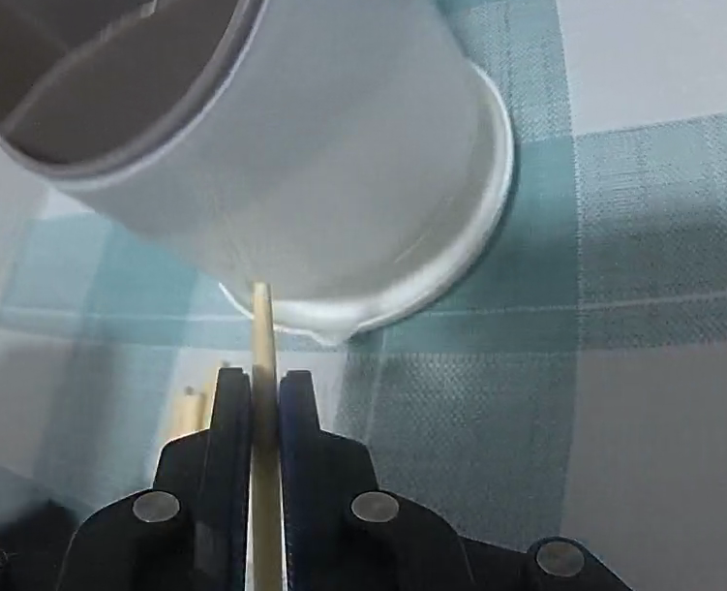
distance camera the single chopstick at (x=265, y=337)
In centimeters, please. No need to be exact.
13 cm

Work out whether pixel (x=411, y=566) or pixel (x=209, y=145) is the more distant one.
pixel (x=209, y=145)

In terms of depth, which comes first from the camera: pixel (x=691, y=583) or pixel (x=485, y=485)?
pixel (x=691, y=583)

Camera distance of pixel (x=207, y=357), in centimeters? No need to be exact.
21 cm

